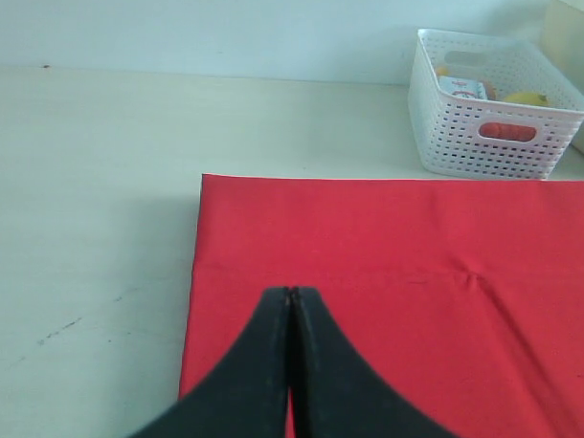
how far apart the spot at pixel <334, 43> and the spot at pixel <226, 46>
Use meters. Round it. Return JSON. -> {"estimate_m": 0.15}
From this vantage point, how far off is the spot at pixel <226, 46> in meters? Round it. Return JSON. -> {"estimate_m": 0.63}
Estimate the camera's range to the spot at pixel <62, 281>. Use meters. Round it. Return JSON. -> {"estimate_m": 0.34}
